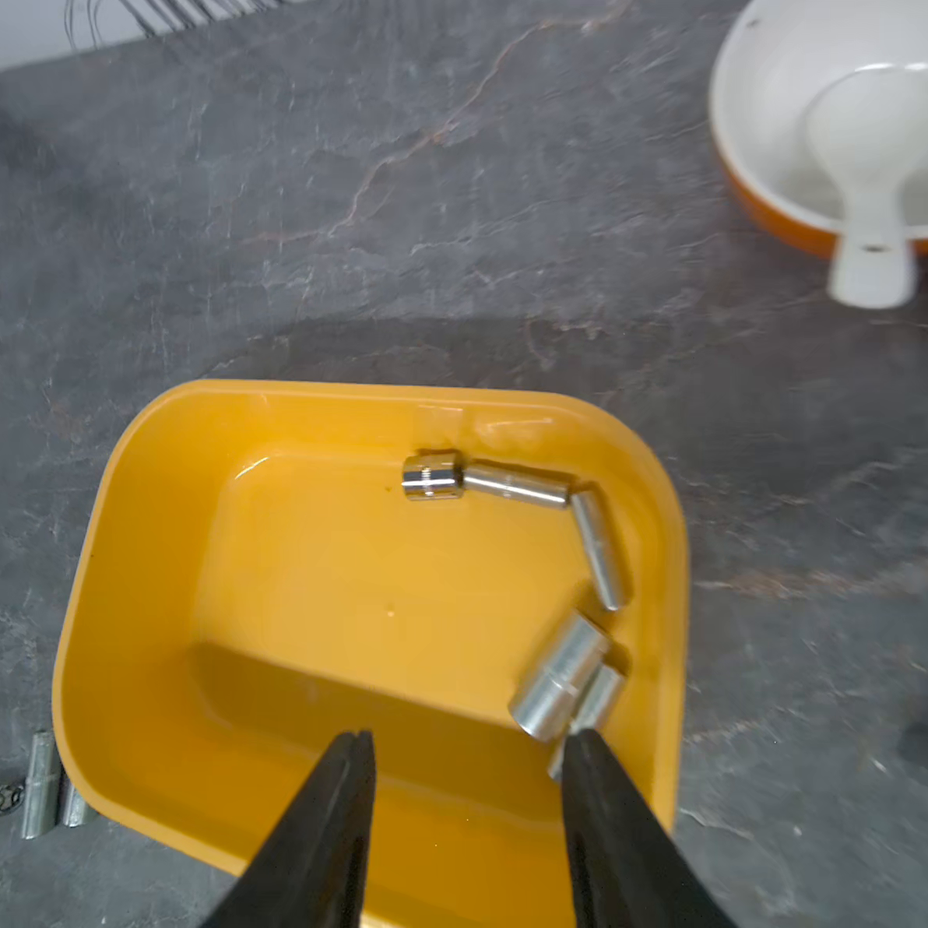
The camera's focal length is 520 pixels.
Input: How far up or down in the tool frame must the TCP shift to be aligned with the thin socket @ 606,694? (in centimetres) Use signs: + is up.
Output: -7.7
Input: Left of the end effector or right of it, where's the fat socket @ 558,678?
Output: right
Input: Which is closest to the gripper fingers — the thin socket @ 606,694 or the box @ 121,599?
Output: thin socket
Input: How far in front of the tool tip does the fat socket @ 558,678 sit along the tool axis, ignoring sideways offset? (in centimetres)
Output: 8.3
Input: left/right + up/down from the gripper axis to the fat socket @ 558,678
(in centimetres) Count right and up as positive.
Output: (3.4, -7.2)
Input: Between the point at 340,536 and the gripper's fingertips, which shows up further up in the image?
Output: the point at 340,536
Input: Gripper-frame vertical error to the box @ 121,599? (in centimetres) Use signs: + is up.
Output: -7.4
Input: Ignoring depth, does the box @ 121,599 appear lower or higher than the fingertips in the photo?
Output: higher
